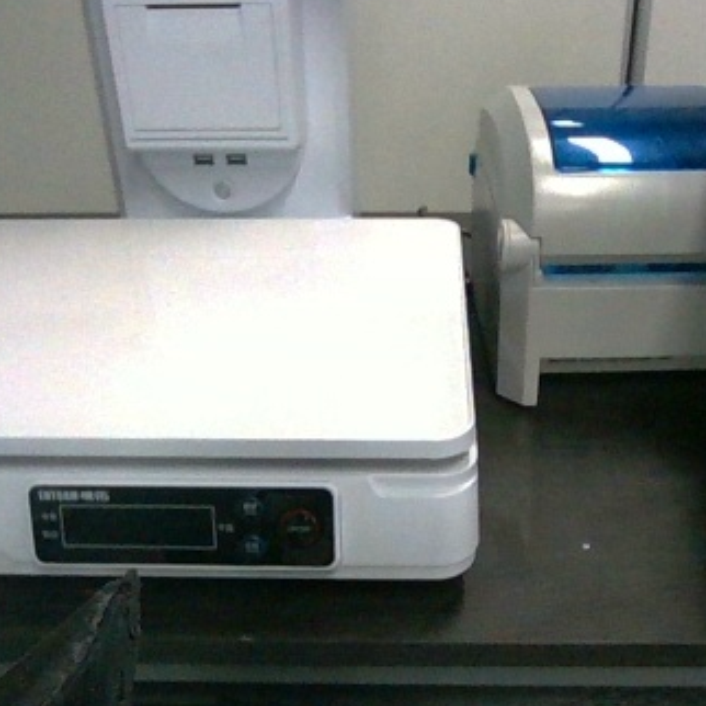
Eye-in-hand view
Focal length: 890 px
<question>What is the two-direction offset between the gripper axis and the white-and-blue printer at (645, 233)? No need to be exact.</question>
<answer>0.12 m right / 0.10 m down.</answer>
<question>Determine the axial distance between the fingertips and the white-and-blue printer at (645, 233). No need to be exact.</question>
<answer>Around 0.41 m.</answer>
